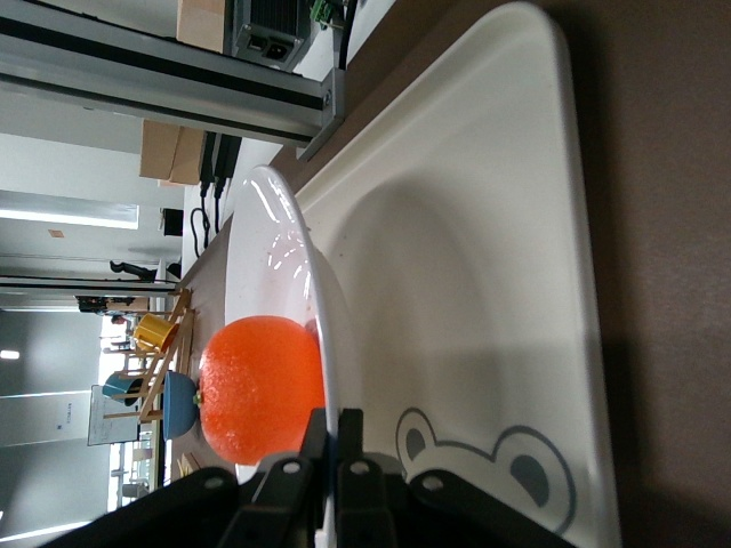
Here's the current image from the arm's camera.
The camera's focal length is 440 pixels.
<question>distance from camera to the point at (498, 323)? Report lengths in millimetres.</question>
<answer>Somewhere near 170 millimetres.</answer>
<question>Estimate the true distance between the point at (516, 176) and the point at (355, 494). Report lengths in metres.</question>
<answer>roughly 0.12 metres</answer>
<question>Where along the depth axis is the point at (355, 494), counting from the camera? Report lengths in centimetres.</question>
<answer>I'd say 11 centimetres.</answer>
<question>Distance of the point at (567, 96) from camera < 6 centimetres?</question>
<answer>Nope</answer>
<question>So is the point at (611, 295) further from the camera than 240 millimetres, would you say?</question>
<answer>Nope</answer>
